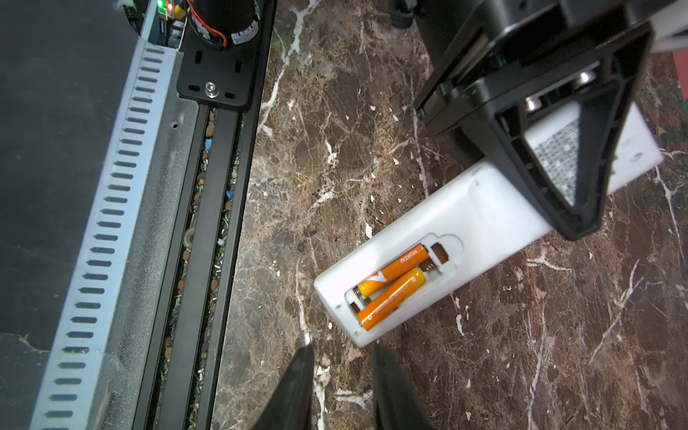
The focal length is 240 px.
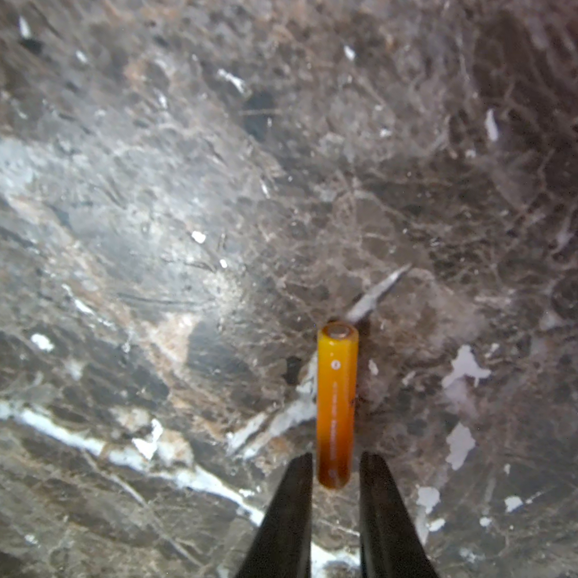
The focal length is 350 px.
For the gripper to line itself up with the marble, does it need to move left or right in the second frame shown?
Left

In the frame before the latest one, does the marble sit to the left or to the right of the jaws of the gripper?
Right

